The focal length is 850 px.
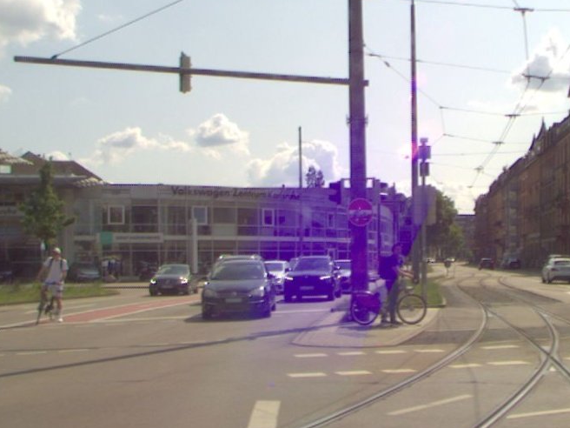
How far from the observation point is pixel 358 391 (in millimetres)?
9485

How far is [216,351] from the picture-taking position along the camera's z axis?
13.4 metres

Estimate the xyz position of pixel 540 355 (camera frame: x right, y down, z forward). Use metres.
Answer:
(4.00, 2.12, 13.07)

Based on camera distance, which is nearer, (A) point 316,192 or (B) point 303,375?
(B) point 303,375

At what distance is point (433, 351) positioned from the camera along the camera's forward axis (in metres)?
13.7

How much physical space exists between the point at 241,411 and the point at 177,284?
30.5 m

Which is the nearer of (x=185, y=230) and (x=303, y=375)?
(x=303, y=375)

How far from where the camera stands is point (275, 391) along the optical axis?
9.55 m

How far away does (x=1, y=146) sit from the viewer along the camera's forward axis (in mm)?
69906

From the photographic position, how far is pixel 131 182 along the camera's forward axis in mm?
67353

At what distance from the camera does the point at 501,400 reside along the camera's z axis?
29.2ft

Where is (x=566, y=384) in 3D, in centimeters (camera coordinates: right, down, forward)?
(340, 197, 1009)

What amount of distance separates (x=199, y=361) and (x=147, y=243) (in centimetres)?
5730

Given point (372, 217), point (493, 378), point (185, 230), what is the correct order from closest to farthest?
1. point (493, 378)
2. point (372, 217)
3. point (185, 230)

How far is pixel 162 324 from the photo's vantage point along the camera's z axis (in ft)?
65.6

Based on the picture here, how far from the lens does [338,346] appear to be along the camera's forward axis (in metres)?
13.9

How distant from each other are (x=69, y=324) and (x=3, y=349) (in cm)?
531

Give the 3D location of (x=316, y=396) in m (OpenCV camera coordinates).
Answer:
(0.35, 1.93, 9.25)

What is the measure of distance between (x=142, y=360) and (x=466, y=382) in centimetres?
494

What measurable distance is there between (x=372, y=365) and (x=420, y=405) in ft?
10.0

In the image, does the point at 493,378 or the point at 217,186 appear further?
the point at 217,186

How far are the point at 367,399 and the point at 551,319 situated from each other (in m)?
12.7

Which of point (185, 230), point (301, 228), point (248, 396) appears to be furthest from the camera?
point (301, 228)
